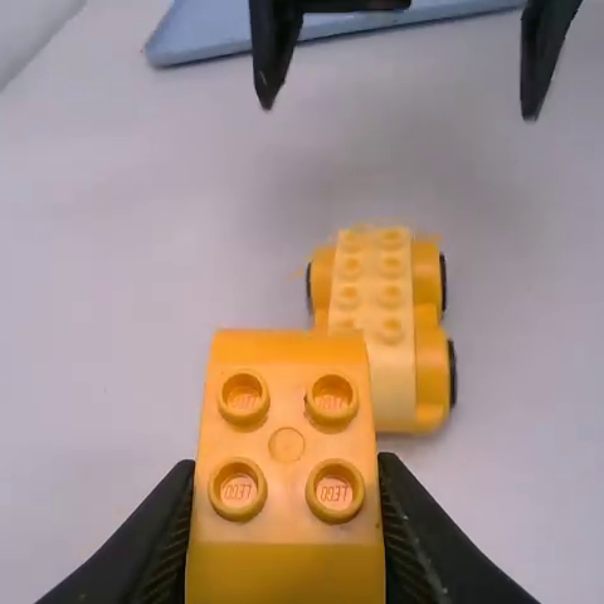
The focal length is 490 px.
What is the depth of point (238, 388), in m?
0.09
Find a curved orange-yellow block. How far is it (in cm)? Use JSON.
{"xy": [287, 442], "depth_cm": 8.7}
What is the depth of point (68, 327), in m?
0.27
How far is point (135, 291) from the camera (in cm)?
28.1
